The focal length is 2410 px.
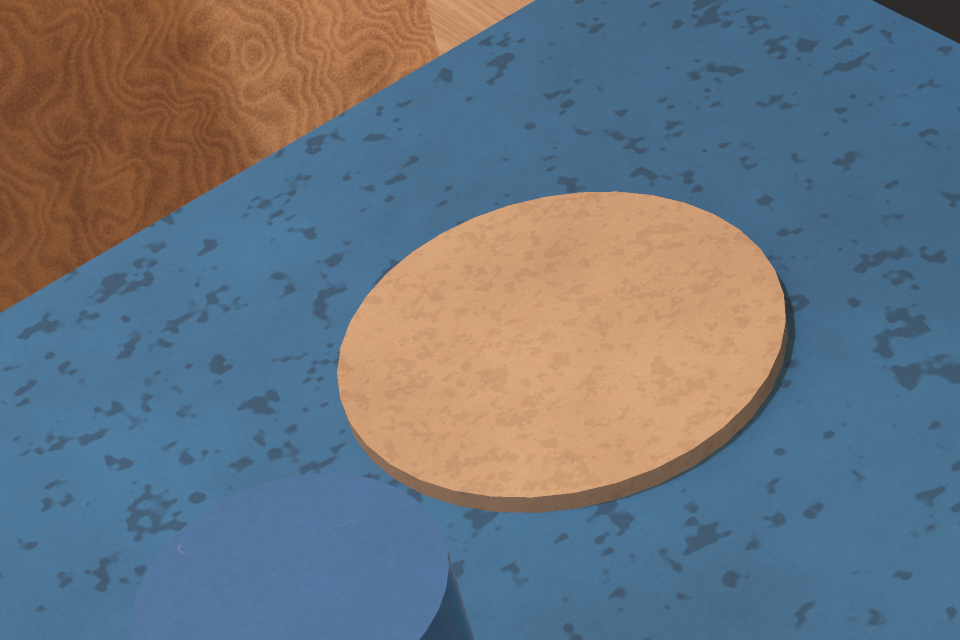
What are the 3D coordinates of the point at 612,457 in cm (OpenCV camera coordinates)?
(2.4, 2.5, 43.5)

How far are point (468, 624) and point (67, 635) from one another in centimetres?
22.1

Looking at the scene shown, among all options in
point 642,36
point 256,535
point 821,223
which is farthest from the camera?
point 642,36

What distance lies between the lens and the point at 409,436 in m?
0.45

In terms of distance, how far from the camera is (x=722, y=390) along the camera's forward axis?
44.3 cm

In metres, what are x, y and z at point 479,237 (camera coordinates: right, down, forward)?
(0.000, -0.017, 0.491)

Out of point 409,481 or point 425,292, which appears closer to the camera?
point 409,481

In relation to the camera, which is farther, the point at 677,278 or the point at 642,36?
the point at 642,36

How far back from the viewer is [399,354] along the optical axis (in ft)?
1.54

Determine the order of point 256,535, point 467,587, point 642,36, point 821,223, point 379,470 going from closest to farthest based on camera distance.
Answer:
point 256,535, point 467,587, point 379,470, point 821,223, point 642,36

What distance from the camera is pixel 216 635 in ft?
0.72

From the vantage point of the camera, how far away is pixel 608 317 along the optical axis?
46.4 cm

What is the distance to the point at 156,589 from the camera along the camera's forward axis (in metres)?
0.23

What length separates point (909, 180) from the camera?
0.48 m

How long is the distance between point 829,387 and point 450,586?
234mm

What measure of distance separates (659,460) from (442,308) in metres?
0.07

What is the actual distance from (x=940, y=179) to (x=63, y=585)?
19.0 centimetres

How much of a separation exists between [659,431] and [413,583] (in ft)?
0.73

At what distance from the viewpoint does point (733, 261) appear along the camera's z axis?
47.0cm

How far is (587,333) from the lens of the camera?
1.516 ft

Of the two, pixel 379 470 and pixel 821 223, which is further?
pixel 821 223

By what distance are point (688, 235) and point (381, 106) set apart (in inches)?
3.71

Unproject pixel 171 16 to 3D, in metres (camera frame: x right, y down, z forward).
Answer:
(-0.093, -0.092, 0.727)
